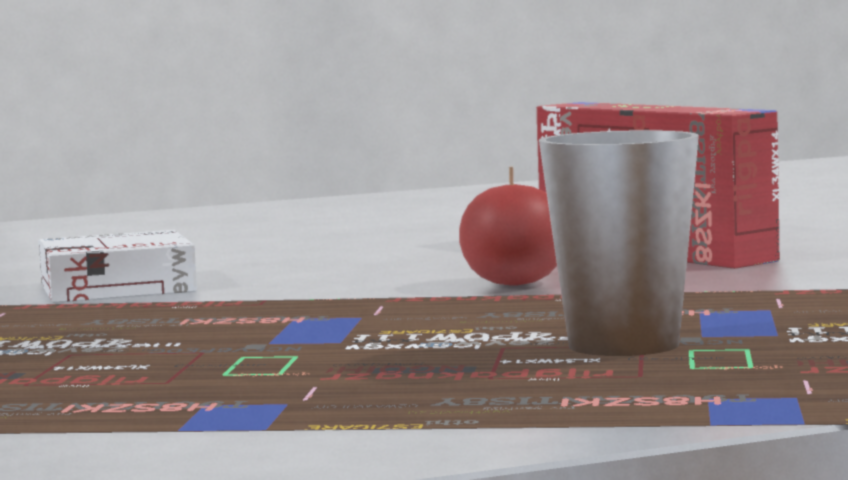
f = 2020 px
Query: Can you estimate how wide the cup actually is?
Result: About 2.4 in, judging by the image.
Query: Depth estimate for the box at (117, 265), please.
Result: 44.6 in or so.
